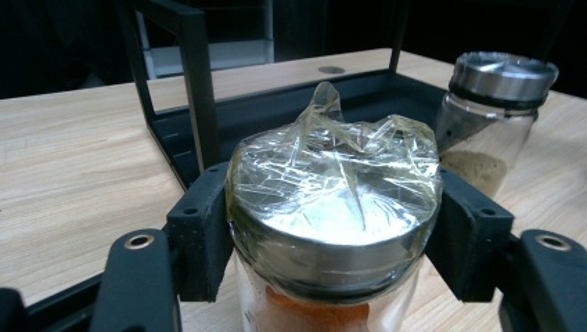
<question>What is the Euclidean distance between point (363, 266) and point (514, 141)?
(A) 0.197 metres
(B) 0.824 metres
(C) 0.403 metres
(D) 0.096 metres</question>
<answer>A</answer>
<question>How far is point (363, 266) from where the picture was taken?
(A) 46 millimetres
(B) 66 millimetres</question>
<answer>B</answer>
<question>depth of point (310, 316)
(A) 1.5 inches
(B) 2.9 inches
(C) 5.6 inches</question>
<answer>B</answer>
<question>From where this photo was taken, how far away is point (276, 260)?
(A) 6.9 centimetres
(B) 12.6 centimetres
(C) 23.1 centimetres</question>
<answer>A</answer>
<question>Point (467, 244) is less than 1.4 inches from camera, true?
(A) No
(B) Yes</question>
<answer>A</answer>
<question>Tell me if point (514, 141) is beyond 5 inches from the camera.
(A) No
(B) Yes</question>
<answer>B</answer>
